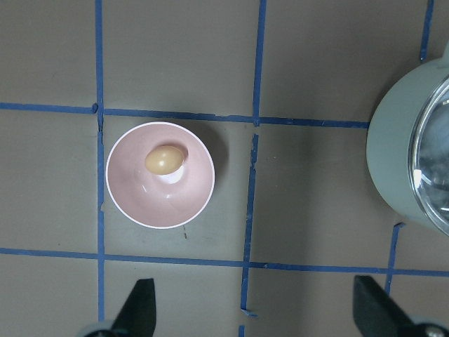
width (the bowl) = 14.7 centimetres.
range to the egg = 46.9 centimetres.
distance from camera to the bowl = 48.9 centimetres.
